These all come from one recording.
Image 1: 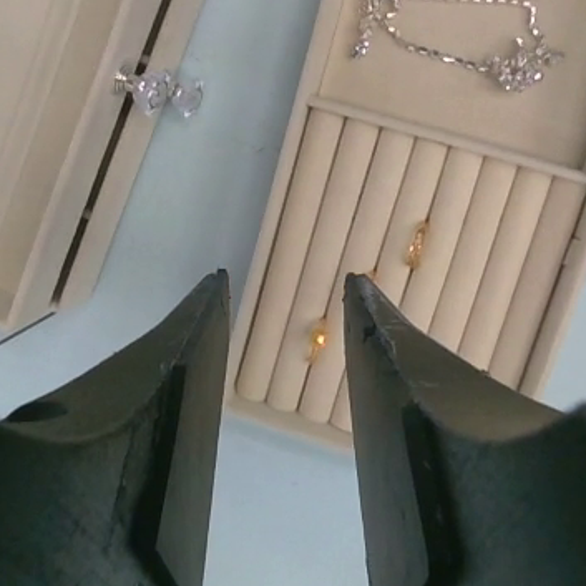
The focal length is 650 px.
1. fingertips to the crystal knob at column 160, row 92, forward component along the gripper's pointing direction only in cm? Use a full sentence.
Along where the gripper points, the separation between its tips and the crystal knob at column 160, row 92 is 11.8 centimeters.
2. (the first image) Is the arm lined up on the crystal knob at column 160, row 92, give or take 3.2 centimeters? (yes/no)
No
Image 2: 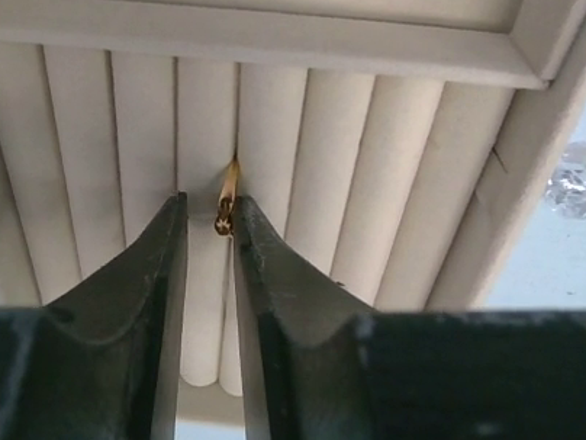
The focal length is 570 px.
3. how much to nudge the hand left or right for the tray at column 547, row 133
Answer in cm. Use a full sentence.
For the fingers to line up with the tray at column 547, row 133, the hand should shift 7.0 centimeters to the right.
